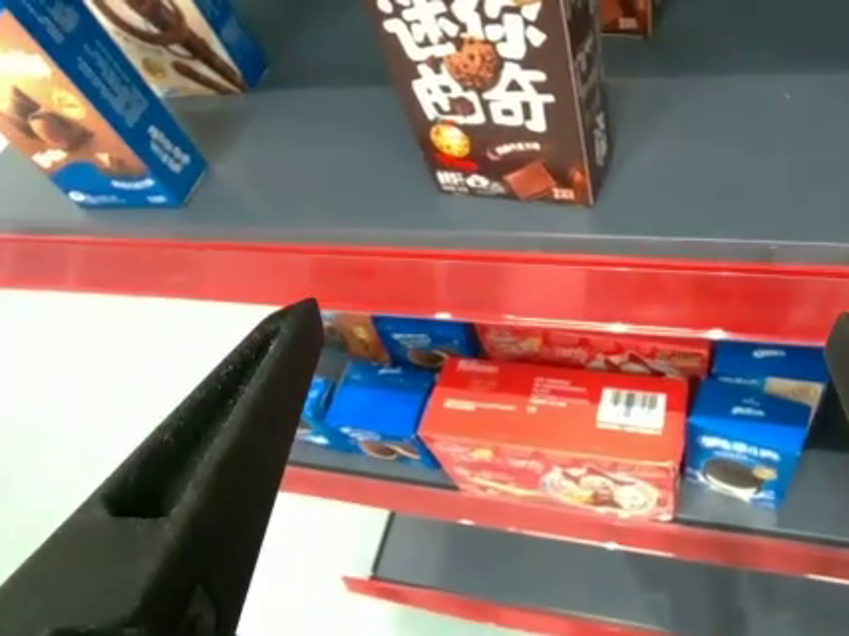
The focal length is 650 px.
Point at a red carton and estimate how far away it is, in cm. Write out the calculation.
Position in the image: (547, 436)
Edge pixels: (422, 425), (681, 451)
Apparent size = √((681 − 422)² + (451 − 425)²) = 260 px
Real size ≈ 23.8 cm
Distance = focal length × real size / apparent size = 650 × 23.8 / 260 = 59.5 cm
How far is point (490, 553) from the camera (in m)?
1.121
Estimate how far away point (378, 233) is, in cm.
35.4
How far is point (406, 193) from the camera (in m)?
0.367
